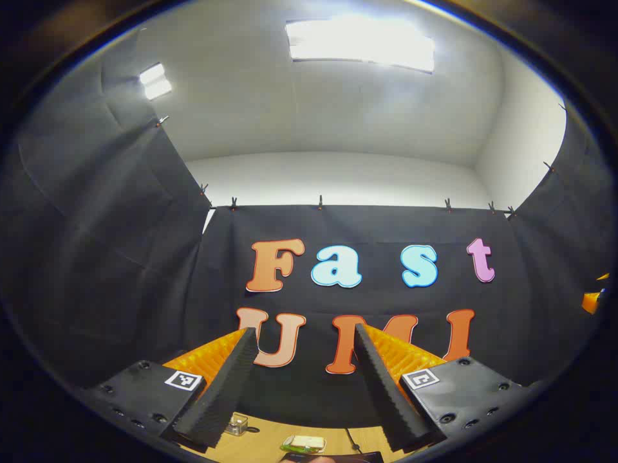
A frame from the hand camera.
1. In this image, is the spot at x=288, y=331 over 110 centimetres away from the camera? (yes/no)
no
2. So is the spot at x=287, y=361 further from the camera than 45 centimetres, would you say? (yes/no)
yes
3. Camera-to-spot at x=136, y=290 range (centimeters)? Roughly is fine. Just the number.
48
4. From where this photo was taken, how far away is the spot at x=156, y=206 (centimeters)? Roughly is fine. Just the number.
59
